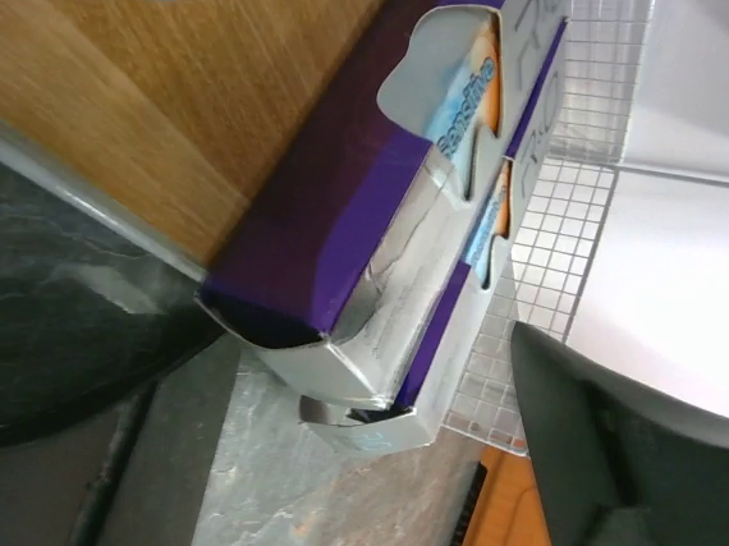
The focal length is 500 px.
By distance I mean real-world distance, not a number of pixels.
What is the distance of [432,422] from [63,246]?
0.428 ft

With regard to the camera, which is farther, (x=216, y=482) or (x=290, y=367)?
(x=216, y=482)

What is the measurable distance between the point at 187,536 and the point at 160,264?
0.206 ft

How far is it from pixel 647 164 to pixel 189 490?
323 mm

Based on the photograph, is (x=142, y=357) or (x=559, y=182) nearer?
(x=142, y=357)

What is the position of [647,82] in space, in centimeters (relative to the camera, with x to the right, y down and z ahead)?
(15.2, -10.3, 26.3)

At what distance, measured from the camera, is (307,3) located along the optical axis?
124 millimetres

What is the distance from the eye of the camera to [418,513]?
1.425 ft

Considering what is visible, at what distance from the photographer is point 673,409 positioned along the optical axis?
8.0 cm

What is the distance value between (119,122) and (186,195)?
21 mm

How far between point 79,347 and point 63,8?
6.7 cm

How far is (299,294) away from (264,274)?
11 mm

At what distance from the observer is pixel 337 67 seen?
0.467 ft

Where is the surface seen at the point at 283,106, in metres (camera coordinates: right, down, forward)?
(-0.021, -0.042, 0.127)

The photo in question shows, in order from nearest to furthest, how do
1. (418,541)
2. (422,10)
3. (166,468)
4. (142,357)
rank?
(166,468)
(142,357)
(422,10)
(418,541)

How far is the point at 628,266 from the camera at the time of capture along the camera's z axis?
17.07 inches

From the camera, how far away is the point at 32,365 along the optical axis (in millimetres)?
102

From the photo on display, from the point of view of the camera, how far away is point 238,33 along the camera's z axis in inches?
4.28

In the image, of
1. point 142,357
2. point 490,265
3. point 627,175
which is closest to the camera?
point 142,357

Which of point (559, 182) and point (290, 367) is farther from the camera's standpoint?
point (559, 182)

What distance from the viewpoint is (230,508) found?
178mm

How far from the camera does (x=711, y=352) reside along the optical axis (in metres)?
0.51

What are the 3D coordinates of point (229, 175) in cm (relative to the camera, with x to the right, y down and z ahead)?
(-3.1, -2.3, 11.8)
